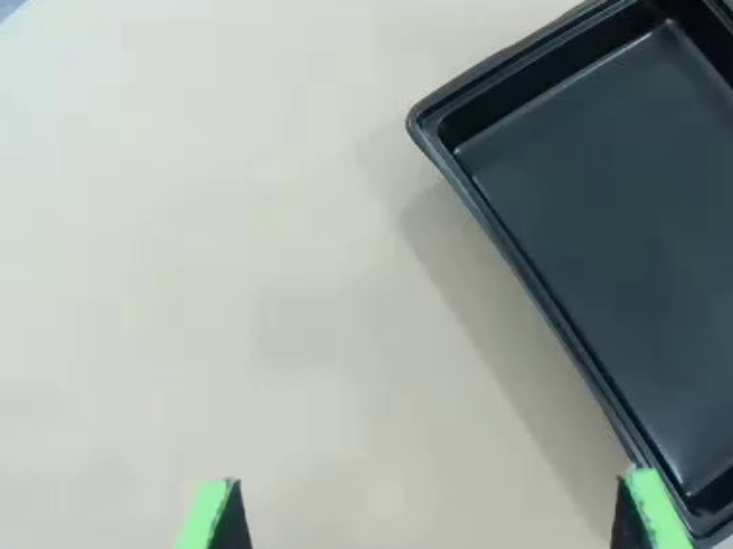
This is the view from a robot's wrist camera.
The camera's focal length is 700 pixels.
Prompt: How far off is point column 51, row 203 from whoever took this picture?
A. 155 millimeters
B. 314 millimeters
Response: B. 314 millimeters

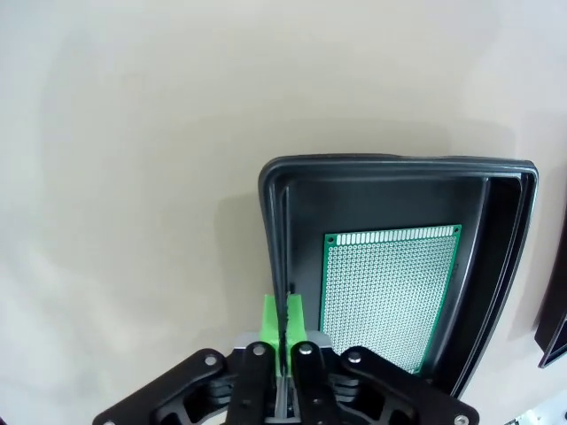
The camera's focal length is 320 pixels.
Prompt: How far off is point column 181, row 369 from whoever took this picture?
A. 100 millimeters
B. 144 millimeters
Response: A. 100 millimeters

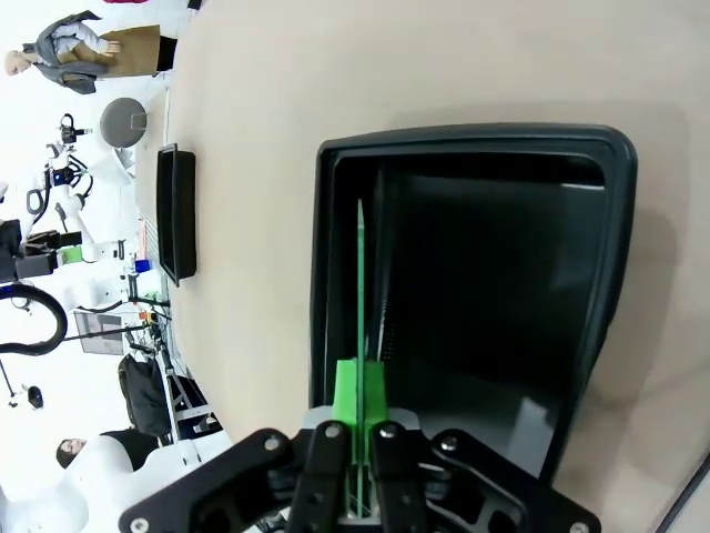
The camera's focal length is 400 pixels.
Prompt: How far off is point column 72, row 356 from whoever took this picture?
A. 2378 millimeters
B. 5144 millimeters
Response: A. 2378 millimeters

